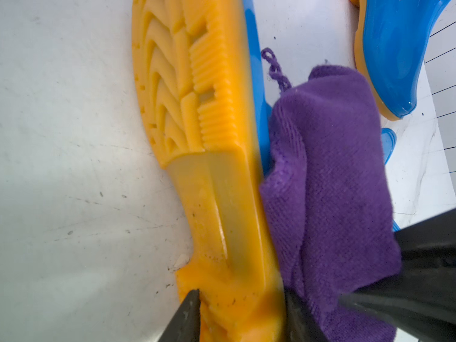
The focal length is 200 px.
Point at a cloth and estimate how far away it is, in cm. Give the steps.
Position in the image: (324, 189)
Endpoints: (269, 227), (392, 208)
Size in the image = √((392 − 269)² + (227 − 208)²) = 124 px
True size ≈ 4.6 cm
Depth = focal length × true size / size in the image = 200 × 4.6 / 124 = 7.4 cm
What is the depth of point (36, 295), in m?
0.088
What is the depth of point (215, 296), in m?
0.088
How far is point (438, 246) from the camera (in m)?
0.077
